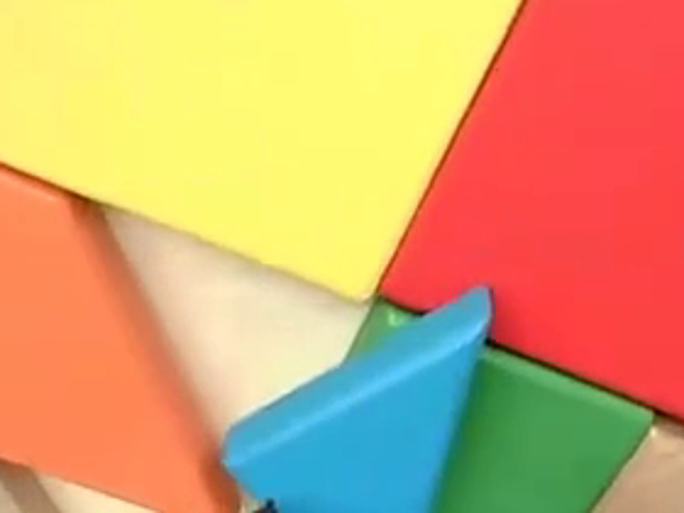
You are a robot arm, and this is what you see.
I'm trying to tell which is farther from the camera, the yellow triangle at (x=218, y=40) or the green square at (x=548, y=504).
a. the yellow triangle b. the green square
b

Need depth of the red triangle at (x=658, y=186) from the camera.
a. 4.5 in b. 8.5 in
a

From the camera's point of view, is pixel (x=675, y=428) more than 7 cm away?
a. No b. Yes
b

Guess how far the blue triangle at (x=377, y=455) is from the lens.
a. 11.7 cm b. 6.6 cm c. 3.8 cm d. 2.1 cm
a

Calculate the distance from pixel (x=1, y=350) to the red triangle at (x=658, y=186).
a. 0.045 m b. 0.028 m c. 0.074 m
c

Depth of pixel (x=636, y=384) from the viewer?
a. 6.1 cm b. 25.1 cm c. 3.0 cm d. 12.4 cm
d

